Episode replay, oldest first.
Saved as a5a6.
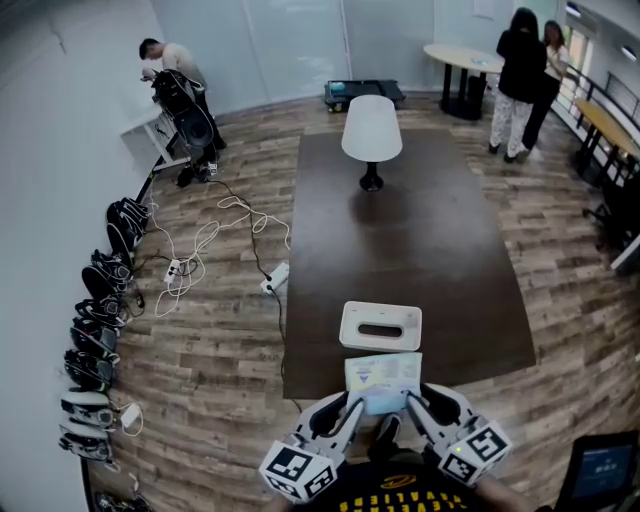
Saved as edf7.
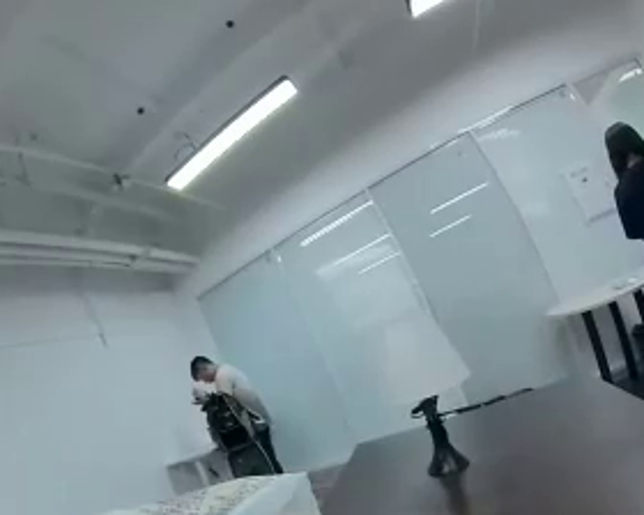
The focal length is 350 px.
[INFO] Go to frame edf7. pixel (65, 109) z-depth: 2.43 m.
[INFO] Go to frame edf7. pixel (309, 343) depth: 3.44 m.
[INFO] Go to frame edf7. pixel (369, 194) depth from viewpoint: 3.50 m.
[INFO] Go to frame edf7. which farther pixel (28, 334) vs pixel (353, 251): Pixel (353, 251).
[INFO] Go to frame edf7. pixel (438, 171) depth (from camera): 3.37 m.
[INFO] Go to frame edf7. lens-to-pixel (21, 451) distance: 1.46 m.
